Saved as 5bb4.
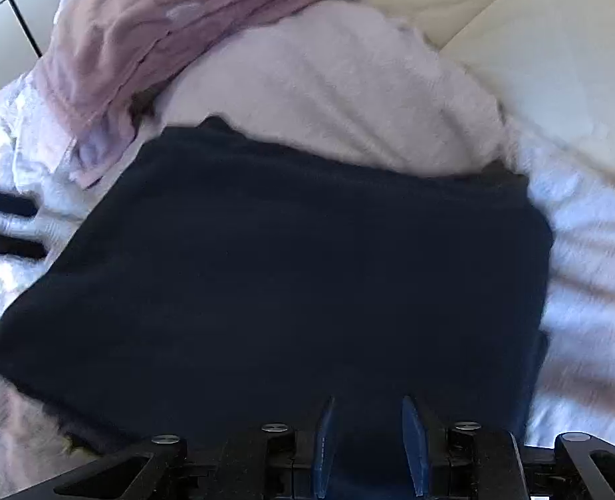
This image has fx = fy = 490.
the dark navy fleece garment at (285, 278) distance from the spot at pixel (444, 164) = 19 centimeters
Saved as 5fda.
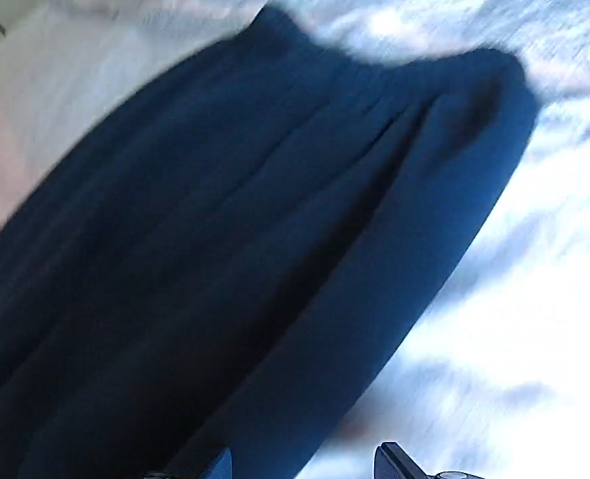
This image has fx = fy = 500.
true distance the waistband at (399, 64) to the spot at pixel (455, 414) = 20 centimeters
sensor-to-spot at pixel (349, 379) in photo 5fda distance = 17 centimeters
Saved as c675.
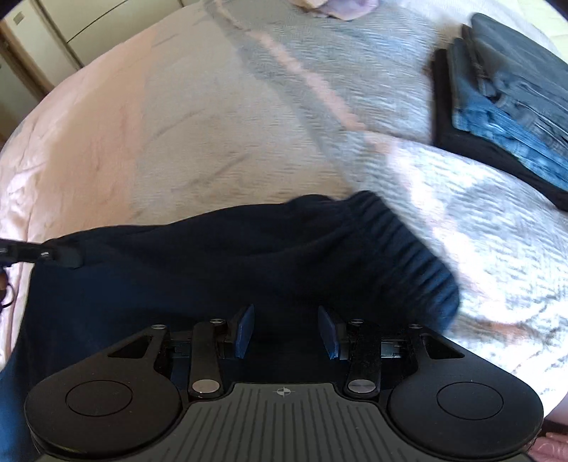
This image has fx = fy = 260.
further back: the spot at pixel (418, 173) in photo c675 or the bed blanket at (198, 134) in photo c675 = The bed blanket at (198, 134) in photo c675
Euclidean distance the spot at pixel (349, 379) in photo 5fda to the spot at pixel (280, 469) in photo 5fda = 4 centimeters
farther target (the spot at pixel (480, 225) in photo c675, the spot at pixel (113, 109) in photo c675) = The spot at pixel (113, 109) in photo c675
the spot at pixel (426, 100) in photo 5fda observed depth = 25 centimeters
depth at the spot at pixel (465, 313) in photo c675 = 14 centimeters
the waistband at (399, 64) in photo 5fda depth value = 28 centimeters
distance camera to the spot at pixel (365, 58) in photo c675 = 27 centimeters
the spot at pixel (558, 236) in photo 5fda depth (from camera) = 19 centimeters
